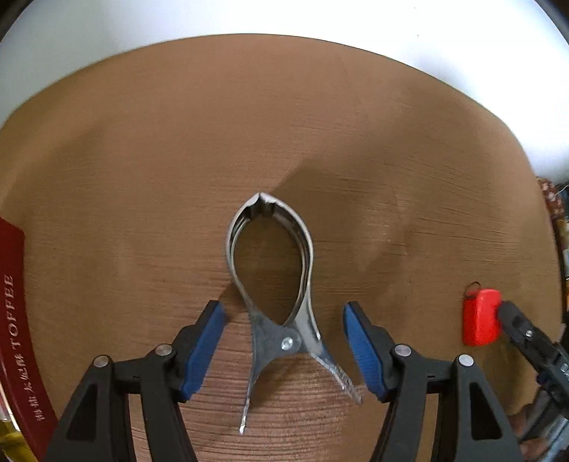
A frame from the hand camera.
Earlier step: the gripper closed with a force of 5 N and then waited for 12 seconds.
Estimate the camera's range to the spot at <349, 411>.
Roughly 11.0 cm.

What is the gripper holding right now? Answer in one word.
Nothing

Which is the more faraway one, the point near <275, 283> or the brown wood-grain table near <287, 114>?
The brown wood-grain table.

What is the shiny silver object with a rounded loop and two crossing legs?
It is a metal tool that looks like a small pair of tongs or scissors-style tweezers.

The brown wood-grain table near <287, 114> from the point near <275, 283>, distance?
Roughly 13.6 cm.

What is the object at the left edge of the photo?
It is a dark red box or package with light lettering on its side.

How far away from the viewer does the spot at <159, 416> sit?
Roughly 3.9 cm.

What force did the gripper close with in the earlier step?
The gripper closed with a force of 5 N.

